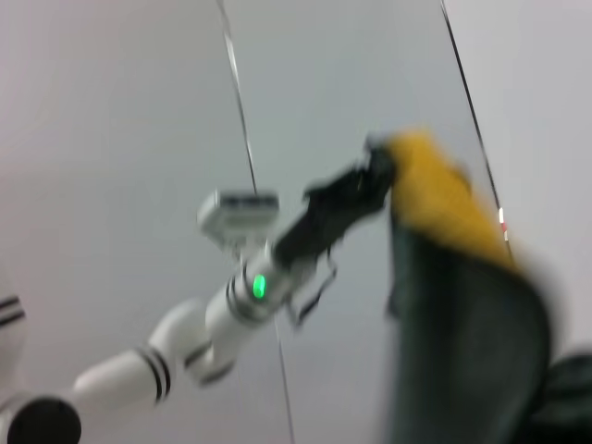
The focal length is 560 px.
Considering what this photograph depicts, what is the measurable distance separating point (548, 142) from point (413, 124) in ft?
0.696

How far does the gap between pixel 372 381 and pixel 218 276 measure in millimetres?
270

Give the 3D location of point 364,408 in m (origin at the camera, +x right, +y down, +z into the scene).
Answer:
(0.089, 0.264, 0.804)

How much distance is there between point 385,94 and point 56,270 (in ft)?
1.862

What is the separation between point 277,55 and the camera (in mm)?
908

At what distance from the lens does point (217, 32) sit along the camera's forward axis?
90.2 centimetres

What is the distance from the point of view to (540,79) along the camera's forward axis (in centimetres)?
78.2

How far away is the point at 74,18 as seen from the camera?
0.874 m

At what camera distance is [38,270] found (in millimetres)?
785

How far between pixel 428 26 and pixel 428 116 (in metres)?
0.164

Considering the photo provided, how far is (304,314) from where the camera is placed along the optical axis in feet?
2.698

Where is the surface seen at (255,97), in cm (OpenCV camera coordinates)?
(-7.3, -19.9, 88.6)

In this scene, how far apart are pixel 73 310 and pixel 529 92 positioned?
0.710 m

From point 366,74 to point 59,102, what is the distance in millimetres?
478

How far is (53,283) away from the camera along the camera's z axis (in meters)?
0.783

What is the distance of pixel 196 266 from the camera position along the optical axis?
32.11 inches

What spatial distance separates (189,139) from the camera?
0.857m

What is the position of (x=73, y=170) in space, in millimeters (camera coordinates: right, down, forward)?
(-333, -77, 822)
